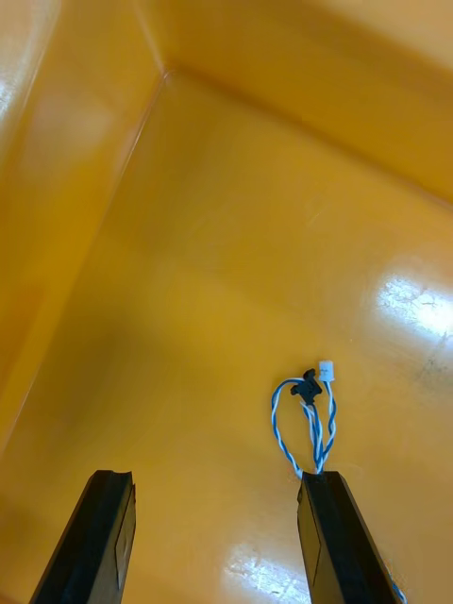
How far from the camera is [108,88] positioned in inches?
4.87

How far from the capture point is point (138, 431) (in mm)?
172

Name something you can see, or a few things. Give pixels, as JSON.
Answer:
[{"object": "blue-white cable", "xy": [311, 429]}]

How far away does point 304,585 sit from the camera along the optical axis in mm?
178

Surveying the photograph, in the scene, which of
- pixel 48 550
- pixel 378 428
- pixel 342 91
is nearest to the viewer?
pixel 342 91

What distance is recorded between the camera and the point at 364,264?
156mm

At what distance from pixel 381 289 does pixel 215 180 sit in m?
0.083

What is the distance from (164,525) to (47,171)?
164 millimetres

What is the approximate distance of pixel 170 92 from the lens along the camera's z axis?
0.151 metres

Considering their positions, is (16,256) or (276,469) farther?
(276,469)

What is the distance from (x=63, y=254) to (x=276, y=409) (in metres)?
0.112

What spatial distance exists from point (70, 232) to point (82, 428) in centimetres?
9.2

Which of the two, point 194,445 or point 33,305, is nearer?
point 33,305

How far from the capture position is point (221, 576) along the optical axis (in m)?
0.180

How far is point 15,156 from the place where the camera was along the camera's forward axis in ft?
0.335

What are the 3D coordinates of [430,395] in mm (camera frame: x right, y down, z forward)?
(93, 41, 161)

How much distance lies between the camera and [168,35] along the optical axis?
129 mm

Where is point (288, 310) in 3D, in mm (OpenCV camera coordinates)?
(30, 4, 160)
